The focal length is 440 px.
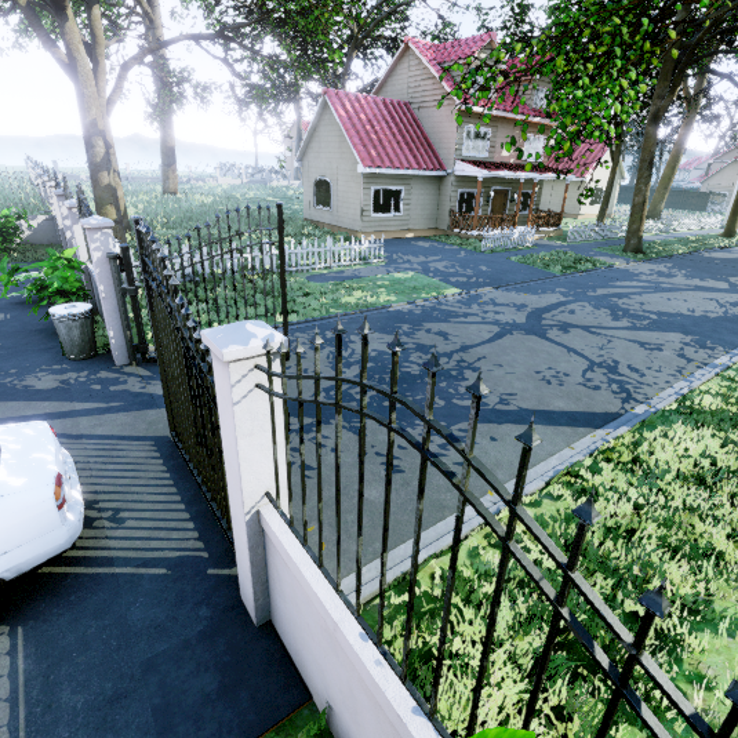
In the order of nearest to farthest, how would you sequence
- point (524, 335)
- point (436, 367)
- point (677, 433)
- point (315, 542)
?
point (436, 367), point (315, 542), point (677, 433), point (524, 335)

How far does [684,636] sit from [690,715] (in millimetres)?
3538

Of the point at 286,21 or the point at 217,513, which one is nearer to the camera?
the point at 217,513

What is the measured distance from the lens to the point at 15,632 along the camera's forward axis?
3.82 metres

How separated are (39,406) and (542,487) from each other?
7.43 meters

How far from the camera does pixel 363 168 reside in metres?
19.8

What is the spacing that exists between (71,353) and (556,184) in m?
40.0

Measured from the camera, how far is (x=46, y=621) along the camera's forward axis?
390 centimetres

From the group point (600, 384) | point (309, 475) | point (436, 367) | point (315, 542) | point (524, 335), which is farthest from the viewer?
point (524, 335)

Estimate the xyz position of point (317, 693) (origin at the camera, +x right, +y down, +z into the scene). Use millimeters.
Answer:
(-351, 2293, 3232)

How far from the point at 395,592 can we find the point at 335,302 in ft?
30.4

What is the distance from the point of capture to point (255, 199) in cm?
3961

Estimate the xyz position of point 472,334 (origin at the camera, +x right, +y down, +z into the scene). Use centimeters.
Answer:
(252, -85, 1048)

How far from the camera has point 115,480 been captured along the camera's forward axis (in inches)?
217

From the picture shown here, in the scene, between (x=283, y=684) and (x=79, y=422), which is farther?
(x=79, y=422)

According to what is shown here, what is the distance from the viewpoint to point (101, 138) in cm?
1304

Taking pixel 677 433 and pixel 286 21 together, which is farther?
pixel 286 21

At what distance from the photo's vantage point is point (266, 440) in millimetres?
3200

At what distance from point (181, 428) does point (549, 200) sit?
41067 millimetres

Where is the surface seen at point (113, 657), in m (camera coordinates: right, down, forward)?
(-1.98, 2.24, 3.63)

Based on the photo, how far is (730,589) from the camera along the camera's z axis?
13.2ft

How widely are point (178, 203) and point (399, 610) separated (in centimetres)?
3291

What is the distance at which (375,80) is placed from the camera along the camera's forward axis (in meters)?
39.4
